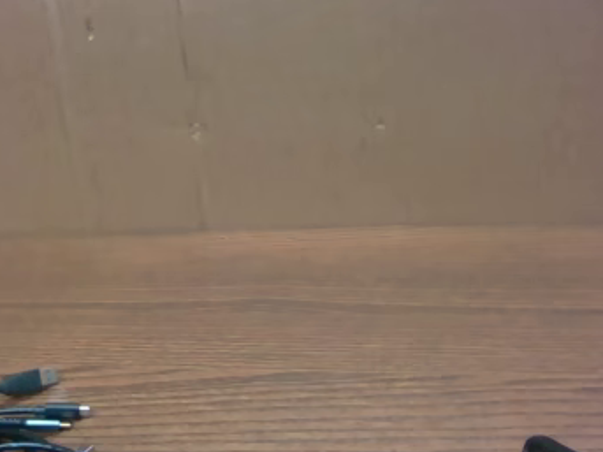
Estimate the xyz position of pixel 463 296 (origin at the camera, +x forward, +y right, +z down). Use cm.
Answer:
(49.5, 13.4, 6.0)

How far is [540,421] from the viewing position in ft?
1.17

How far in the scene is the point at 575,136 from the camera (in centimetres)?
58.9

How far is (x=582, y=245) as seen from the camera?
0.57 metres

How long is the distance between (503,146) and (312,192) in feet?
0.65

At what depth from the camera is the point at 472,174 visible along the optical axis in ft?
2.00

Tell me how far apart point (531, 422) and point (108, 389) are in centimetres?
28.1

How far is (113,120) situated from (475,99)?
1.229 ft

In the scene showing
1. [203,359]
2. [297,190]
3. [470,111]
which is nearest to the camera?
[203,359]

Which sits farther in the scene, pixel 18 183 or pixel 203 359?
pixel 18 183

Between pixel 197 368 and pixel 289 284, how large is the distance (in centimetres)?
14.0

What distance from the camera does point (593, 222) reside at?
0.62 m

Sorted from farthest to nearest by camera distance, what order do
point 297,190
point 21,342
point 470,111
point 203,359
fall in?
point 297,190, point 470,111, point 21,342, point 203,359

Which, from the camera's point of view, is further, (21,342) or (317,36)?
(317,36)

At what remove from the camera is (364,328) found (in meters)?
0.46

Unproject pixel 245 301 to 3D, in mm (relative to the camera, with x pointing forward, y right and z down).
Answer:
(500, -51, 67)

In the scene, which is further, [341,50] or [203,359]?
[341,50]

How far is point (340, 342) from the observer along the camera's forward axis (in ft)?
1.44

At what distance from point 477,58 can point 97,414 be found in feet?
1.51

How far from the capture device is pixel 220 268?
56.5cm

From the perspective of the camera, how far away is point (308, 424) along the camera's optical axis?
358 millimetres

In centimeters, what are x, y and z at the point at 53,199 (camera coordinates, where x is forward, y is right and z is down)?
(65.1, -29.4, -3.2)

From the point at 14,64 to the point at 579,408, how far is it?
0.61 metres
